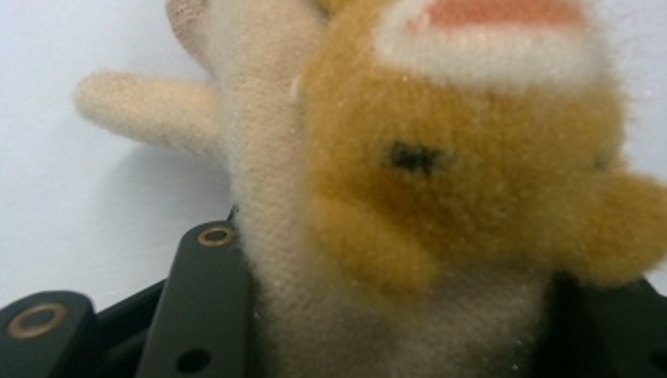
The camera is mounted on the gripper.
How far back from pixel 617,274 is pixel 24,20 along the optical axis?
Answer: 8.5 cm
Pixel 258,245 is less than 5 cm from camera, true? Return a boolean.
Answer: False
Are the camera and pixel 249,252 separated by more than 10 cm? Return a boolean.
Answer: False
